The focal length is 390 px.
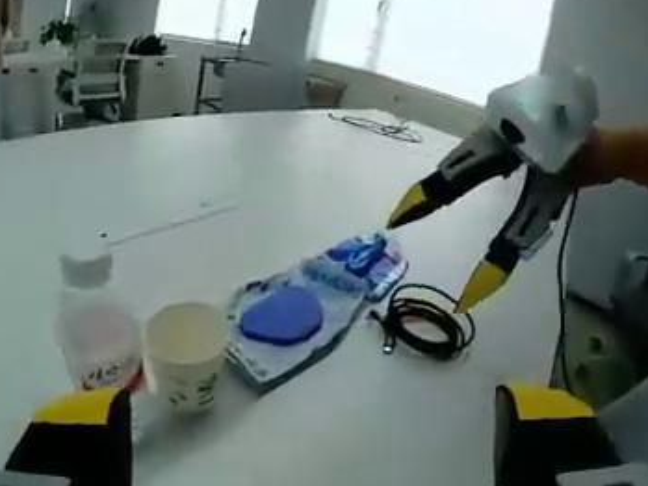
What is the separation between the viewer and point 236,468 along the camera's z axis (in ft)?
0.892

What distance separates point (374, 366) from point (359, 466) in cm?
13.1

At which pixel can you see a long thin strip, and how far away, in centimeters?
(166,227), 56.7 centimeters

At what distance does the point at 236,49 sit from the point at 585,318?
3548 mm

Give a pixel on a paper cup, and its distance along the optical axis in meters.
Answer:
[186, 357], 0.267 meters

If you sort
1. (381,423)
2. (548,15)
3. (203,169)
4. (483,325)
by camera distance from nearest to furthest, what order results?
(381,423)
(483,325)
(203,169)
(548,15)

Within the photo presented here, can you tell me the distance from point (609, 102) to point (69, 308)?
8.298 ft

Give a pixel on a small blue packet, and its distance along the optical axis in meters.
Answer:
(362, 256), 0.577 meters

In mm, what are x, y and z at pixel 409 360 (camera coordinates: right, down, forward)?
(98, 136, 428)

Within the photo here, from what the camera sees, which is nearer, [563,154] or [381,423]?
[563,154]

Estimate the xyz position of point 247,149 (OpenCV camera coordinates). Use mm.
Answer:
(-200, -245, 993)

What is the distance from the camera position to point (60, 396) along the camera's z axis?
27.5 cm

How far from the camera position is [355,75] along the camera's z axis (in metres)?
2.660

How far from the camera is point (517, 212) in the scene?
0.283m

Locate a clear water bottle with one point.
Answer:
[95, 336]

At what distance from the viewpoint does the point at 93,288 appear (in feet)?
0.637

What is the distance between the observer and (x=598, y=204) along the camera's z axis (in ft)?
6.520

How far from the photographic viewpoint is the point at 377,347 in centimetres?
43.8

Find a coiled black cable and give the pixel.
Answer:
(424,323)

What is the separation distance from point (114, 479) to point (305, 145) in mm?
1125

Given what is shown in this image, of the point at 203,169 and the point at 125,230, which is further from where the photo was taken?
the point at 203,169

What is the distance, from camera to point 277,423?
32.1 cm
